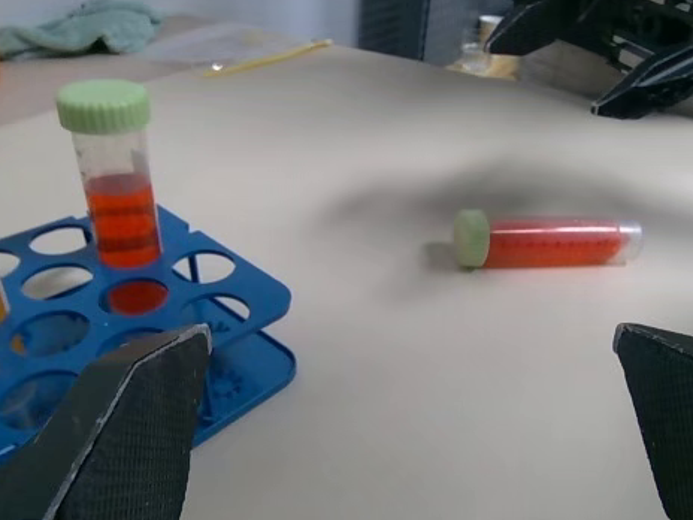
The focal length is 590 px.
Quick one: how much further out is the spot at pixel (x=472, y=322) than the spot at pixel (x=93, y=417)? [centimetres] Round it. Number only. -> 24
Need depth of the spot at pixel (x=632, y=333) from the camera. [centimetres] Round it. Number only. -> 10
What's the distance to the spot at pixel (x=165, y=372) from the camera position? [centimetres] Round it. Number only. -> 8
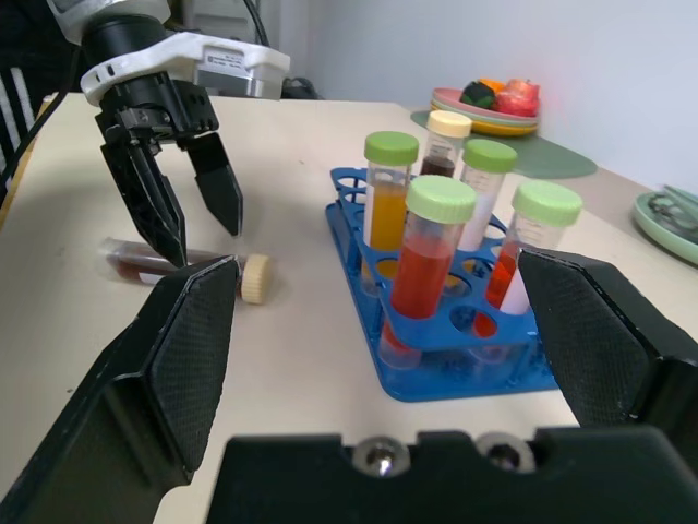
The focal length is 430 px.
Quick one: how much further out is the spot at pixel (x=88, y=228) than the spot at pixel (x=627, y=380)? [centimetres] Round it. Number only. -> 28
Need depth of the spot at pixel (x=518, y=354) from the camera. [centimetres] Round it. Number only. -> 25
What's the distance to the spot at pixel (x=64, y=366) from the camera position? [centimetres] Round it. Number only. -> 23
